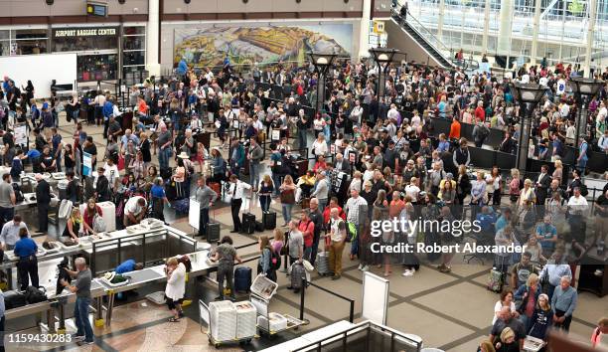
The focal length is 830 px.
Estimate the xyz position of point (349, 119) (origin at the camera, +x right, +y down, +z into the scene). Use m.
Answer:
(1.67, -2.08, 30.66)

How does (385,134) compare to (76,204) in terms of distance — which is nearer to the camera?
(76,204)

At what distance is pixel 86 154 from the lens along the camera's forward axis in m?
22.0

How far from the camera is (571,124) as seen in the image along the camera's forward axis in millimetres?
29234

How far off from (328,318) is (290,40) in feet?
123

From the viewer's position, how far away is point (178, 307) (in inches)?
574

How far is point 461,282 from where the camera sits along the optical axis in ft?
56.1

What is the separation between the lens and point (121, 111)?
30.5 metres

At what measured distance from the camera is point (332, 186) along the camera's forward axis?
2120cm

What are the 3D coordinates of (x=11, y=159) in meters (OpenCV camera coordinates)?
(-7.73, -0.43, 21.88)

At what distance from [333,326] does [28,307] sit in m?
4.87

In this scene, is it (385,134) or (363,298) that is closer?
(363,298)

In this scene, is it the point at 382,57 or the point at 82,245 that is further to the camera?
the point at 382,57

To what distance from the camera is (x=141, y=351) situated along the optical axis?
13250 mm

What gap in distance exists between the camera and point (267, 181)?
1961cm

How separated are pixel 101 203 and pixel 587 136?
17118mm

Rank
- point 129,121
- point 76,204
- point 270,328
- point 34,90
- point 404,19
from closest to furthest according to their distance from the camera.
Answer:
point 270,328
point 76,204
point 129,121
point 34,90
point 404,19

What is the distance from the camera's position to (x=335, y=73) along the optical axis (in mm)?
43406

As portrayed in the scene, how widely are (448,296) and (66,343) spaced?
7290 mm

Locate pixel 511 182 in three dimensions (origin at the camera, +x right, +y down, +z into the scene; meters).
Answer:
(5.14, 0.16, 20.52)

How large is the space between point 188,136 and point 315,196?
6050 mm

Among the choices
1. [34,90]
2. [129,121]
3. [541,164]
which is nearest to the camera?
[541,164]

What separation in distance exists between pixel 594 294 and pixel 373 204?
5.00m
